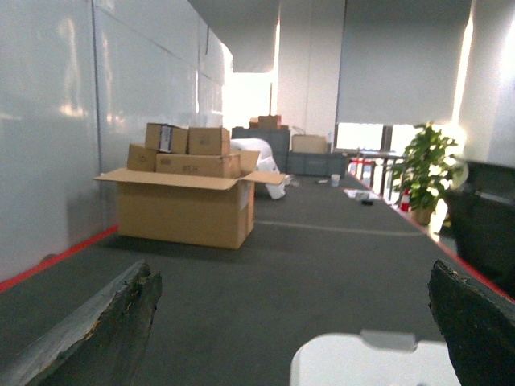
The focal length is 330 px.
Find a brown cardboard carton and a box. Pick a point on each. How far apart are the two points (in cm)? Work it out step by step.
Brown cardboard carton: pixel (142, 157), depth ≈ 116.9 cm
Box: pixel (208, 141), depth ≈ 115.1 cm
Difference across the image ≈ 24.7 cm
Depth difference = 116.9 - 115.1 = 1.8 cm
Distance = sqrt(difference across the image^2 + depth difference^2) = sqrt(24.7^2 + 1.8^2) = 24.8 cm
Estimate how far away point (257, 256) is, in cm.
108.1
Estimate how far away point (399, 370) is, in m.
0.35
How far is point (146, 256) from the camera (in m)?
1.00
